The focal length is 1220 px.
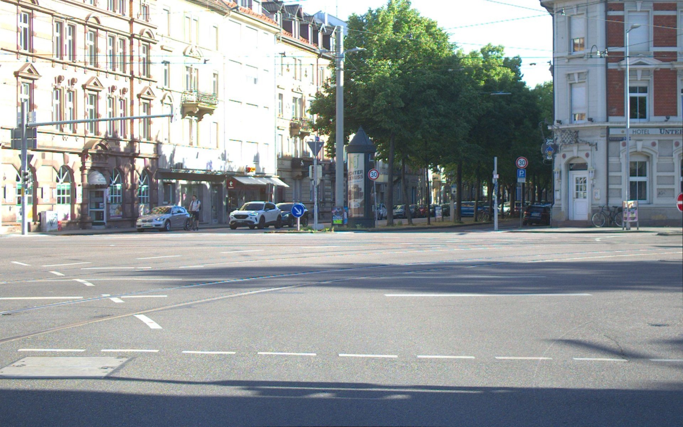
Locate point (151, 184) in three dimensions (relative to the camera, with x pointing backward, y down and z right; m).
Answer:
(-74.59, -1.48, -11.52)

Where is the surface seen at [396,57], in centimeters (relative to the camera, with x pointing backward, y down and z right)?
(-7017, -865, 327)

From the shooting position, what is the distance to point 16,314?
46.5 feet

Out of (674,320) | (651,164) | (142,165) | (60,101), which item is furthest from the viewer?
(142,165)

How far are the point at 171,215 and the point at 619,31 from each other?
25262mm

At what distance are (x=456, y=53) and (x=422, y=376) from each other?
61394mm

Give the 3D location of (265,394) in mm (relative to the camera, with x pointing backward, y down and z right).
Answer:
(-8918, 1347, -539)

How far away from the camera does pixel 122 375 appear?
9.52 metres

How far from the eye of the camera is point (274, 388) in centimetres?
913

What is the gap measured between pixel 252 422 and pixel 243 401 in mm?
648

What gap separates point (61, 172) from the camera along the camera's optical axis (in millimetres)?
63899

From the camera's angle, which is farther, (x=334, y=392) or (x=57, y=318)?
(x=57, y=318)

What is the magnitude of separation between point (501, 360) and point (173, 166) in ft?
221

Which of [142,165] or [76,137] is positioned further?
[142,165]

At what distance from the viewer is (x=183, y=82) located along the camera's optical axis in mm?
78789

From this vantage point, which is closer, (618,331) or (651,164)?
(618,331)

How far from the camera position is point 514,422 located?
8.03m

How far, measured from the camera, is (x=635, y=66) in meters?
57.2

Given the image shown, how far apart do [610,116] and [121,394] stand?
51.2 meters

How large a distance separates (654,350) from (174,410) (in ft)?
17.6

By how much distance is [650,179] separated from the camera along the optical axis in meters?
57.8

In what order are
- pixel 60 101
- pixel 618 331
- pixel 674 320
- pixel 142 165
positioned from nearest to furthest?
1. pixel 618 331
2. pixel 674 320
3. pixel 60 101
4. pixel 142 165

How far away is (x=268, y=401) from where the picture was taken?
28.0ft
